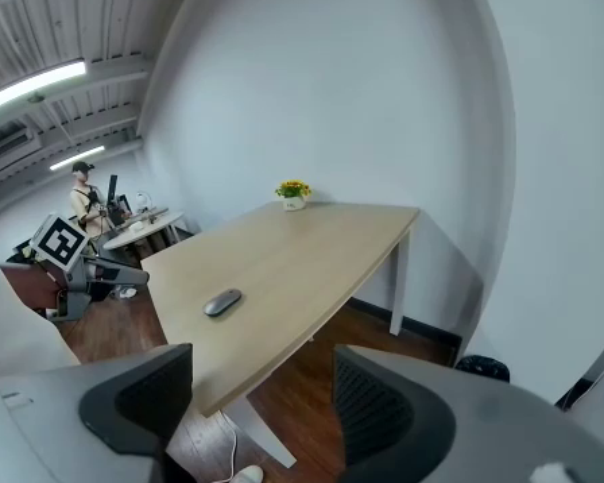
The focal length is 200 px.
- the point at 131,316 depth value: 1659 millimetres
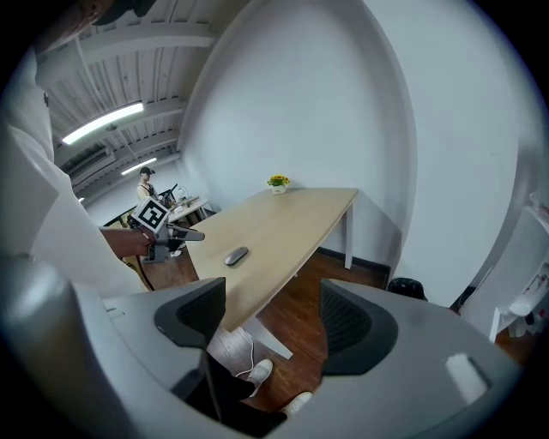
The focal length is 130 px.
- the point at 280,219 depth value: 695 millimetres
